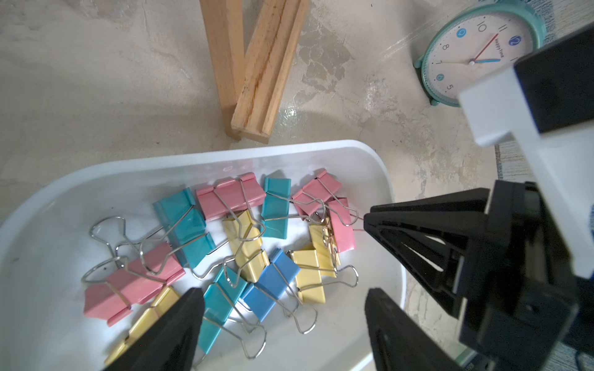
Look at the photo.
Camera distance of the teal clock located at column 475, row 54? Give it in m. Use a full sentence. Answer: In this image, the depth of the teal clock located at column 475, row 54 is roughly 0.282 m.
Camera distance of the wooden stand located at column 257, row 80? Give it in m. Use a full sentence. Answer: In this image, the depth of the wooden stand located at column 257, row 80 is roughly 0.146 m.
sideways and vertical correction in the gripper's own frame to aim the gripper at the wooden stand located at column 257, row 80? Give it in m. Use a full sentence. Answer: It's 0.021 m to the left and 0.080 m up in the gripper's frame.
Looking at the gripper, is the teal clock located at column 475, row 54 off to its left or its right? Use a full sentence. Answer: To bring the tool in line with the teal clock located at column 475, row 54, nudge it right.
